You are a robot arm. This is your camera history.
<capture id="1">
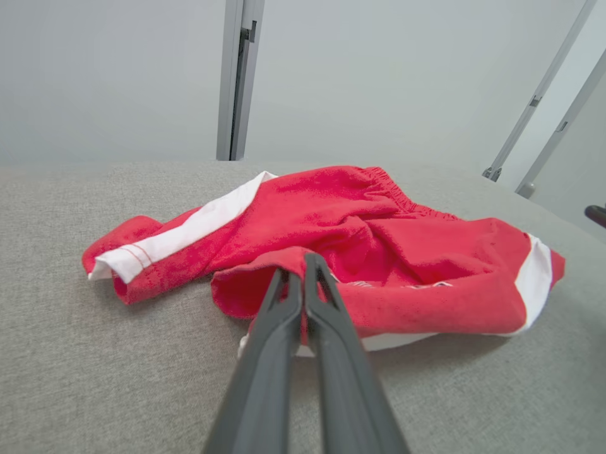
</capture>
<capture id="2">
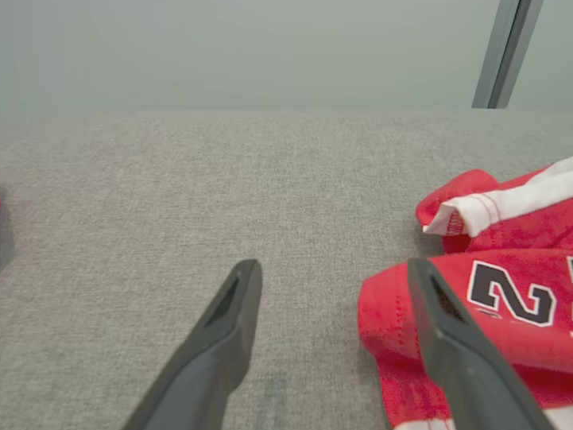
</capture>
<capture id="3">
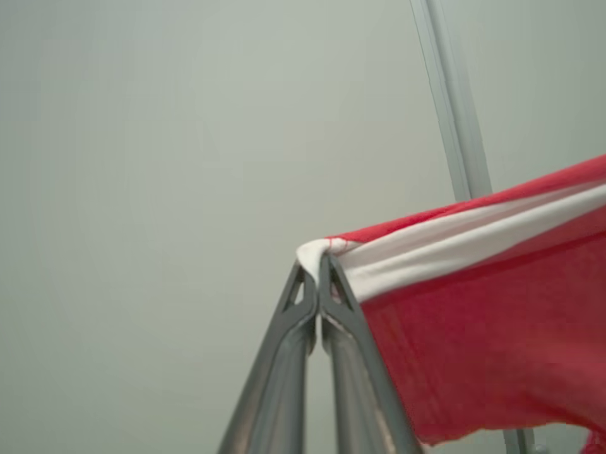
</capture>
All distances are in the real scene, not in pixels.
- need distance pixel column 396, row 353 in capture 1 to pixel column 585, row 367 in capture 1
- ~15.7 centimeters
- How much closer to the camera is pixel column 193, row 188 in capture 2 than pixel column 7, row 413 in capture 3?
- 20.7 centimeters
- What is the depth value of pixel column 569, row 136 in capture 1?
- ~92.5 centimeters
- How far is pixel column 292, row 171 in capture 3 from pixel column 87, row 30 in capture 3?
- ~34.3 centimeters
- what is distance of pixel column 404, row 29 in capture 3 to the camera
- ~49.2 centimeters
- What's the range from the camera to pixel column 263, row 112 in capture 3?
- ~47.5 centimeters
